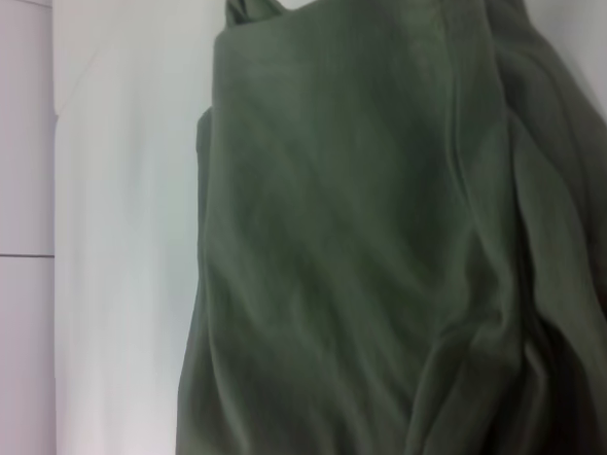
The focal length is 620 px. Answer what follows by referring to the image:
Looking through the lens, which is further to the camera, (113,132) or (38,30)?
(38,30)

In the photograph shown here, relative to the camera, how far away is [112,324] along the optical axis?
0.642m

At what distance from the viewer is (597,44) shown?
0.222 metres

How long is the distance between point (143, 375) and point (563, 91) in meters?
0.452

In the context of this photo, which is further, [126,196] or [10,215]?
[10,215]

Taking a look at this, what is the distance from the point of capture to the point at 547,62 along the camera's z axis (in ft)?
0.734

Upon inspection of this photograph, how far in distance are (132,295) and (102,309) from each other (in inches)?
3.93

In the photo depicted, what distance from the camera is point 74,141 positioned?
2.634 feet

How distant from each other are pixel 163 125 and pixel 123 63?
139mm

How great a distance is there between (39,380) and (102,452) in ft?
0.919

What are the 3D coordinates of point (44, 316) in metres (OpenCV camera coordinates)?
(-0.371, 0.128, 0.904)

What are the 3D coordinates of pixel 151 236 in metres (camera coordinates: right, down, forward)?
(-0.135, 0.008, 0.555)

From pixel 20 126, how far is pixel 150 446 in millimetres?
606

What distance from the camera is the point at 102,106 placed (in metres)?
0.700

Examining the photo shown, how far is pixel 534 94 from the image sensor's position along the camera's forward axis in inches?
8.64

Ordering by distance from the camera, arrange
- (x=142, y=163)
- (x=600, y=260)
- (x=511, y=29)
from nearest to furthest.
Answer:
1. (x=600, y=260)
2. (x=511, y=29)
3. (x=142, y=163)

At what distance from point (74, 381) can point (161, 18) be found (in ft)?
1.503

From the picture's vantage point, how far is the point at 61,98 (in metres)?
0.875

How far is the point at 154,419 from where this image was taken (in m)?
0.531

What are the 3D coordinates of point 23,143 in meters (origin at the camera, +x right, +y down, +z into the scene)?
(-0.418, -0.125, 0.943)

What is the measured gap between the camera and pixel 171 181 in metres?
0.521

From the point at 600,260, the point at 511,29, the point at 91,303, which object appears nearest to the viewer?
the point at 600,260

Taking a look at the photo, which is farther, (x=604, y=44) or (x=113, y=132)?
(x=113, y=132)
